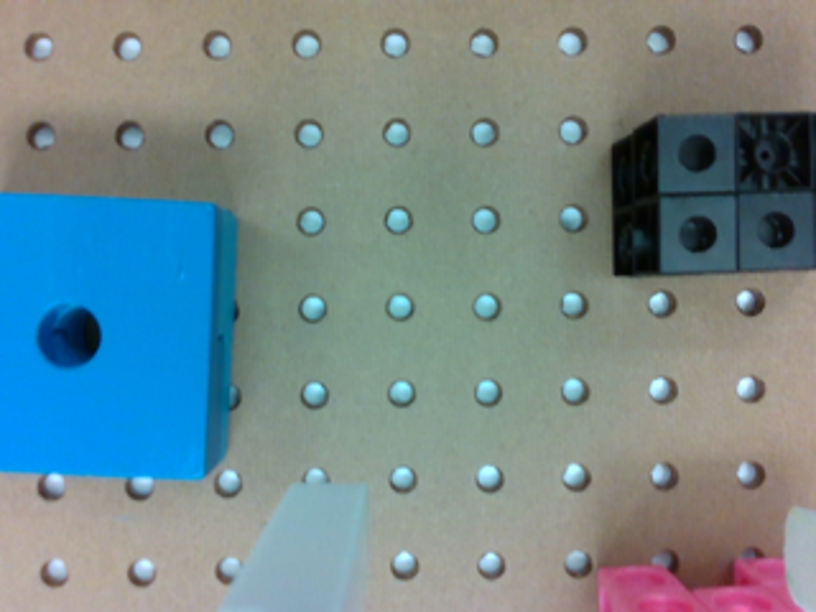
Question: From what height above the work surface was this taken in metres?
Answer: 0.218

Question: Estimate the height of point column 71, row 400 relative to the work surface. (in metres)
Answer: 0.029

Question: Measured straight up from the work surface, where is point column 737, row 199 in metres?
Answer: 0.036

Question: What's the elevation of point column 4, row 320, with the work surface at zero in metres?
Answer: 0.029

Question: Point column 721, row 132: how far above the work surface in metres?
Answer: 0.035

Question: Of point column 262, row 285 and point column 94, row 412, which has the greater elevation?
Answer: point column 94, row 412

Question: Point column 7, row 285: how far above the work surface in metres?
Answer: 0.030

